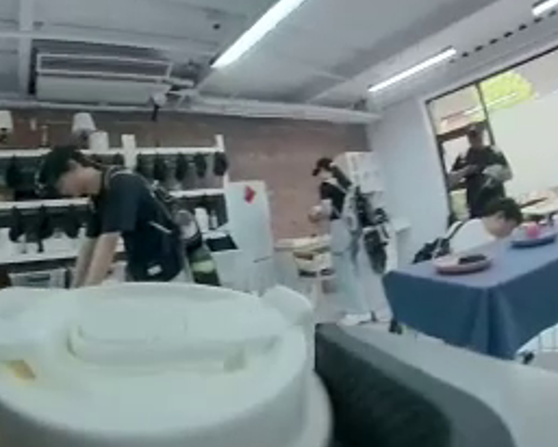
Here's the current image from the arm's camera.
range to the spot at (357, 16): 316 cm
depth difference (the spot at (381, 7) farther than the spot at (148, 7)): 86 cm
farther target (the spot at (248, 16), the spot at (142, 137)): the spot at (142, 137)
